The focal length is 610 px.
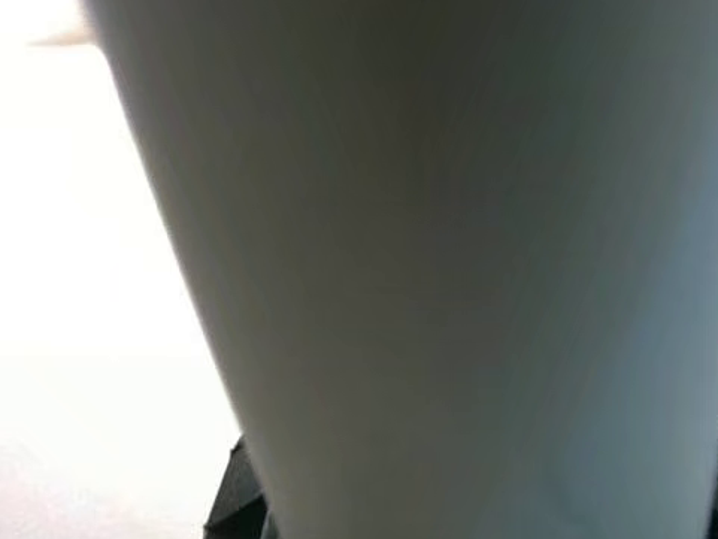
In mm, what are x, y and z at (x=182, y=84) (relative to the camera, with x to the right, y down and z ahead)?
(-14, -15, 49)

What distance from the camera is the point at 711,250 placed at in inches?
1.99

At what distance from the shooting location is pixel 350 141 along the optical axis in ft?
0.148

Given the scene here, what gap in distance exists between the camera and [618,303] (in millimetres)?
49

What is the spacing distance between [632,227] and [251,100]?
0.105 feet

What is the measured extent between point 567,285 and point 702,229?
1.3cm

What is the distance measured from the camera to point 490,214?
0.046m

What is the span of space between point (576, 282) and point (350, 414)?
24mm

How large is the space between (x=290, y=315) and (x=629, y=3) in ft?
0.122

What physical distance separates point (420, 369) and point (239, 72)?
29 mm

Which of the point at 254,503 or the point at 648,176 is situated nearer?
the point at 648,176

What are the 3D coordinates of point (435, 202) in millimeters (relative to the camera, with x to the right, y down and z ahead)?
(6, -5, 46)

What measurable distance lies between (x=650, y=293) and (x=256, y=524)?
0.050 metres

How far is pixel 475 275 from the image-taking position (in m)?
0.049

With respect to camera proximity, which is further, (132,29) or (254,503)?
(254,503)

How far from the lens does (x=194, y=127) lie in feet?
0.166

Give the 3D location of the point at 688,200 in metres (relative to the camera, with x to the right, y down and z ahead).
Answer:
(0.027, -0.006, 0.047)

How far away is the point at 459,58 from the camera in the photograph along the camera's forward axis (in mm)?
42

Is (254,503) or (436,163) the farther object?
(254,503)

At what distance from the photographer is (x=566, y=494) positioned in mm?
59

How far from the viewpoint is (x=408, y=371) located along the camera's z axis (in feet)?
0.175
